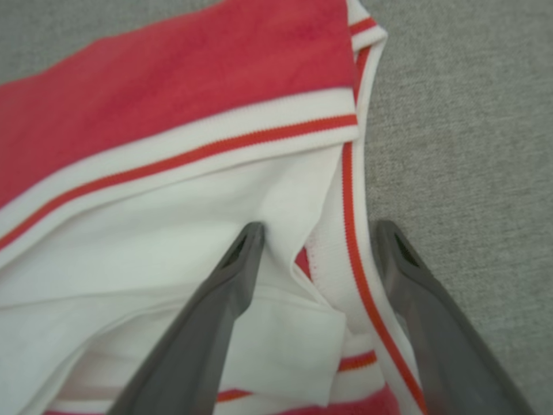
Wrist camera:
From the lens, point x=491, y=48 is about 8.9 cm away.
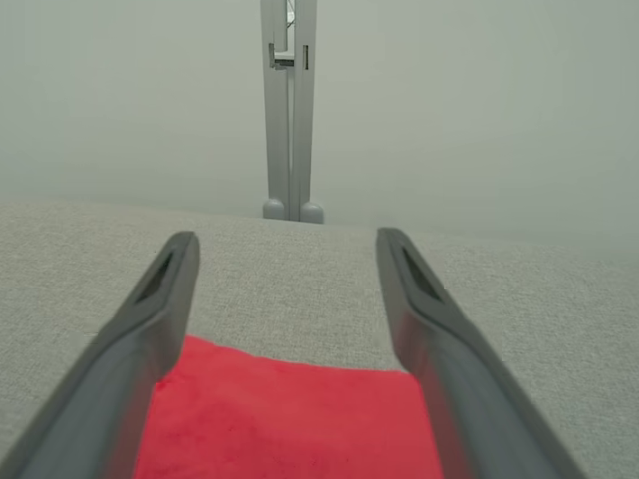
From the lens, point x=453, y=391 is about 7.4 cm away.
